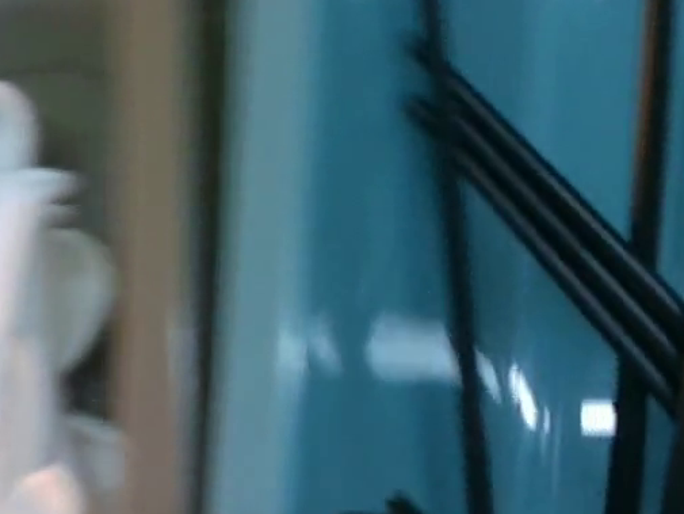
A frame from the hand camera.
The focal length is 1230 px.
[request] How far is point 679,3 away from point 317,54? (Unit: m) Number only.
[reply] 0.108
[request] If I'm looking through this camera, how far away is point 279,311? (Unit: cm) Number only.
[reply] 19.8
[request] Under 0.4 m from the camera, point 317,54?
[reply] yep
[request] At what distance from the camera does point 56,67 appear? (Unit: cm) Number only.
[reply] 33.2
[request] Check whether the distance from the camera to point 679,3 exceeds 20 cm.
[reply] yep
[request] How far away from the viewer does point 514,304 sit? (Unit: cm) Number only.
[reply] 27.1
